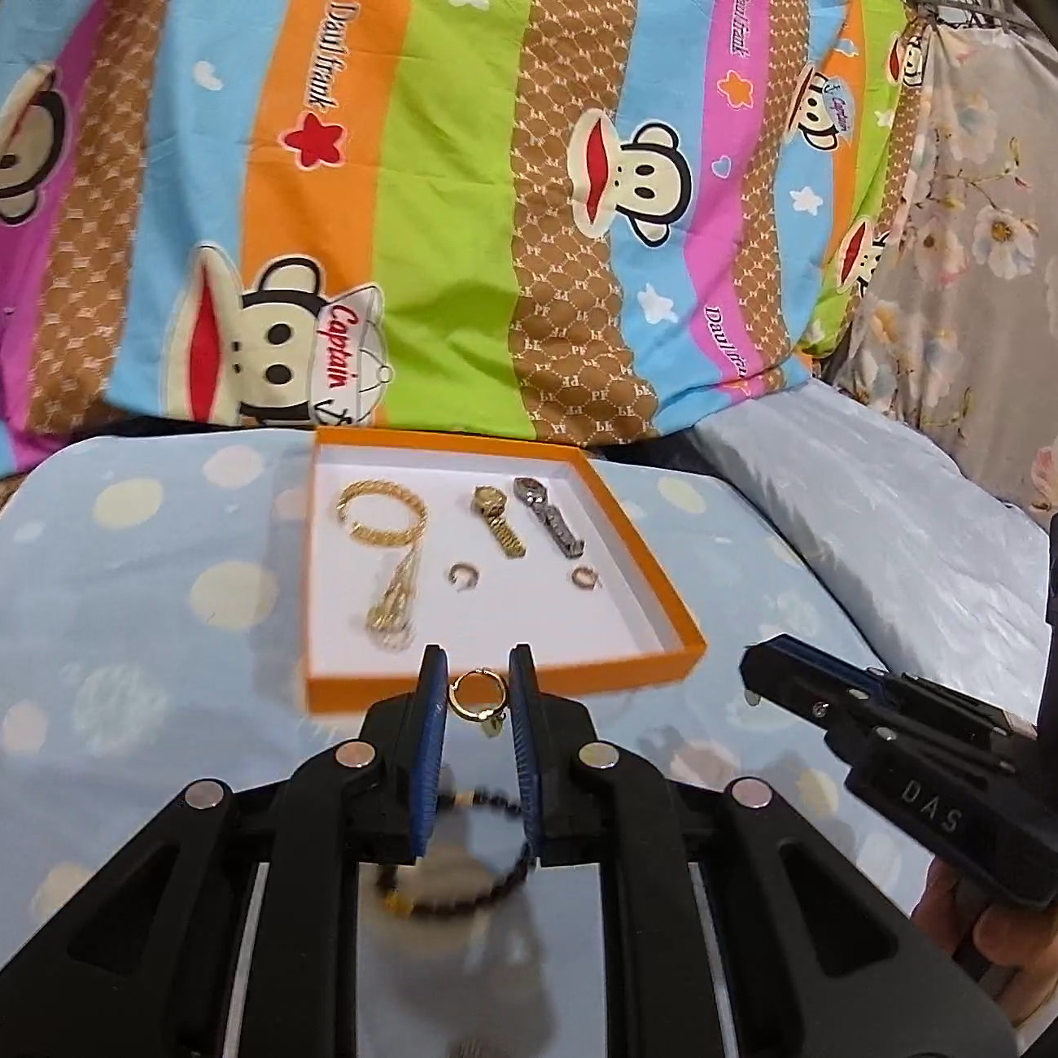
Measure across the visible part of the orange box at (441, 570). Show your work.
Real span ≈ 21.6 cm
Edges: (304, 570), (662, 570)
Span in pixels = 662 − 304 = 358 px
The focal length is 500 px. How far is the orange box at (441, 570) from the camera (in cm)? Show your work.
Distance from the camera = focal length × real span / span in pixels = 500 × 21.6 / 358 = 30.2 cm
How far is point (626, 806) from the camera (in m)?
0.066
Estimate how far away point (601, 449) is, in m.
0.547
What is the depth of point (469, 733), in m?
0.217
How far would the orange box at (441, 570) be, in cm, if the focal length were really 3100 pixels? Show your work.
Distance from the camera = focal length × real span / span in pixels = 3100 × 21.6 / 358 = 187.0 cm
